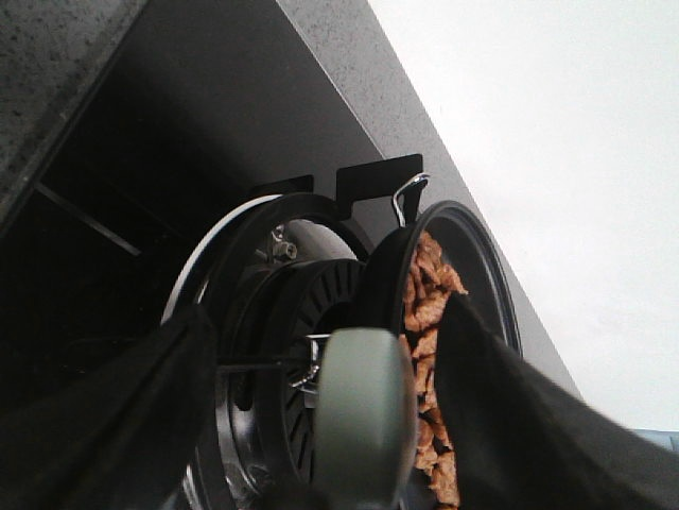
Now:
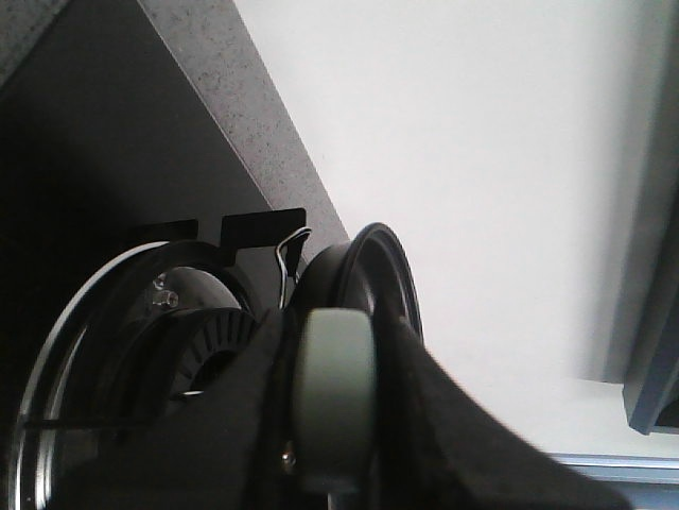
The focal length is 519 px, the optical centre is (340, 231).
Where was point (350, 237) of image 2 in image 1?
[473, 196]
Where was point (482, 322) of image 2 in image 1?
[630, 286]
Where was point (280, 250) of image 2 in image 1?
[397, 199]
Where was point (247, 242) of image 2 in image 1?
[363, 194]
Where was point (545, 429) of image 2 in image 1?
out of view
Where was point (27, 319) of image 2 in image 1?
[156, 266]
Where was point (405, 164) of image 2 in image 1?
[534, 108]
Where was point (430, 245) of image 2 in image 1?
[565, 201]
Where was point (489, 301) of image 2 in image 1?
[639, 261]
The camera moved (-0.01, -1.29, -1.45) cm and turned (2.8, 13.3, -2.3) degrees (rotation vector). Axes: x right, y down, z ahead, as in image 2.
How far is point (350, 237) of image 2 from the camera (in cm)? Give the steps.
Match in image 1: (473, 196)
Lens distortion: small
Without the rotation = (473, 196) rotated by (-2.8, -13.3, 2.3) degrees = (350, 225)
Parallax in y = 225 − 237 = -12 px
Pixels from centre = 225 − 231 = -6 px
Depth = (focal length × move down − pixels from centre × move ahead) / parallax = (519 × (-1.29) − (-6) × (-1.45)) / (-12) = (-669.51 − 8.7) / (-12) = -678.21 / (-12) = 56.5 cm
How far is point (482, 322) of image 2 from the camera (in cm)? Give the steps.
Match in image 1: (630, 286)
Lens distortion: small
Without the rotation = (630, 286) rotated by (-2.8, -13.3, 2.3) degrees = (486, 314)
Parallax in y = 314 − 322 = -8 px, too small to triangulate
Depth ≈ 69.6 cm
